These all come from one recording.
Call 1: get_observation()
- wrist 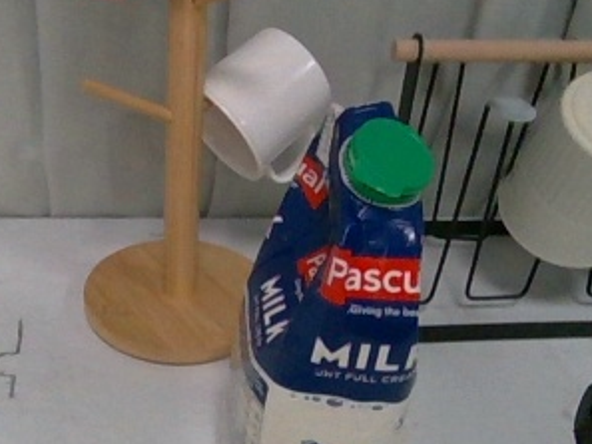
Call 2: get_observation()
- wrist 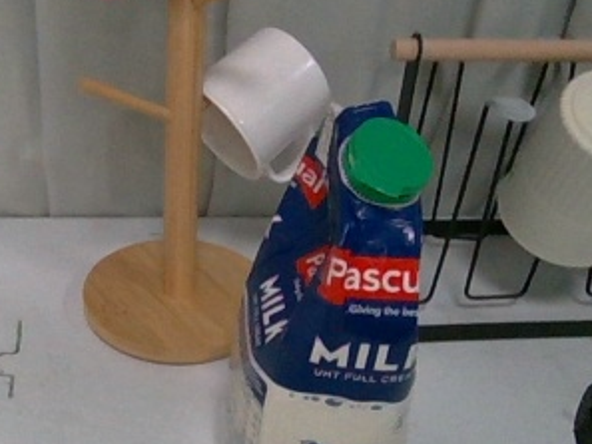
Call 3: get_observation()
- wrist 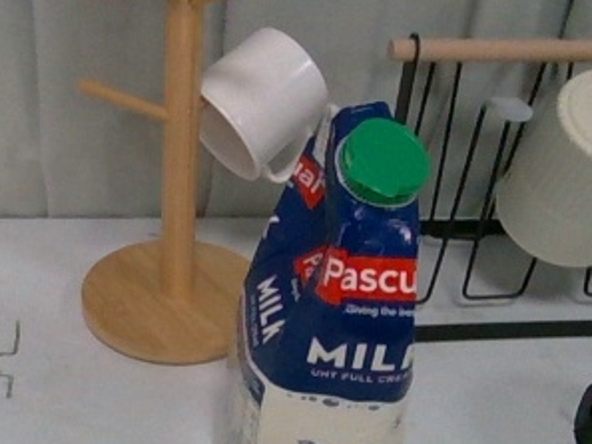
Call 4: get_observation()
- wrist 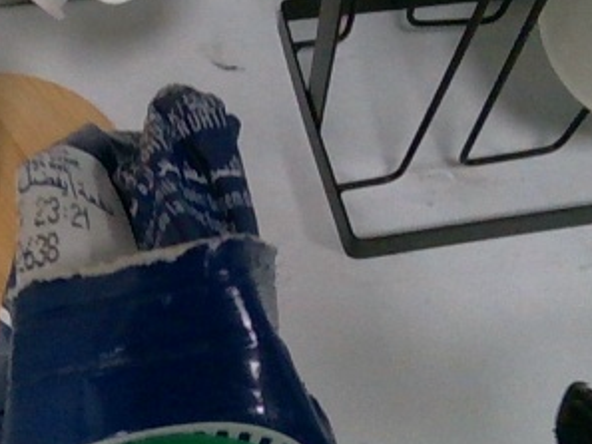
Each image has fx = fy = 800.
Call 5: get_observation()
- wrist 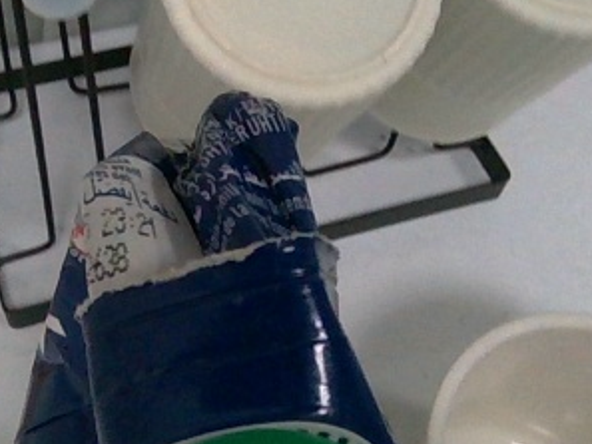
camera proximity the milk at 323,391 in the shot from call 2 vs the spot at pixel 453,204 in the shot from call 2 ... milk at 323,391 in the shot from call 2
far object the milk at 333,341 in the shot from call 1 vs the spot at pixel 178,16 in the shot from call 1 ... spot at pixel 178,16 in the shot from call 1
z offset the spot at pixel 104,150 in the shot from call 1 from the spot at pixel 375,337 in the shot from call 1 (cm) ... 26.7
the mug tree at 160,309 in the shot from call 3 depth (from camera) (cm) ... 50.2
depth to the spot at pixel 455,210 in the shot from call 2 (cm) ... 61.2
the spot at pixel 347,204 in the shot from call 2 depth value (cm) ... 28.9
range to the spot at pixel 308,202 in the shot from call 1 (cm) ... 35.6
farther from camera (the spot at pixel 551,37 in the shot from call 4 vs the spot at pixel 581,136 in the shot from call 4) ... spot at pixel 581,136 in the shot from call 4
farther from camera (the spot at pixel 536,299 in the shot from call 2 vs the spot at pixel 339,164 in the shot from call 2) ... spot at pixel 536,299 in the shot from call 2
